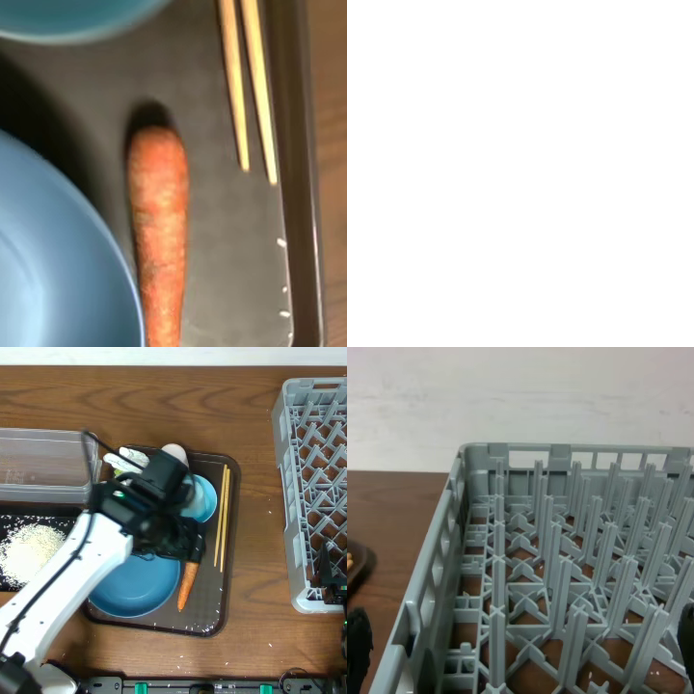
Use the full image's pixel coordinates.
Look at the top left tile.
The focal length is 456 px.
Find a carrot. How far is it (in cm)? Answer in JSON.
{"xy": [158, 246], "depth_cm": 21.3}
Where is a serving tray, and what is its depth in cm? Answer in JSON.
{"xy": [242, 316], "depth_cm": 26.0}
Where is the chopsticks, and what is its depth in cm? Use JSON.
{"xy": [258, 68], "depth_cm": 21.7}
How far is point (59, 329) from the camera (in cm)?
22.1
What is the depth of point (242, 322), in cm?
26.1
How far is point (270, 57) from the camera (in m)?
0.219
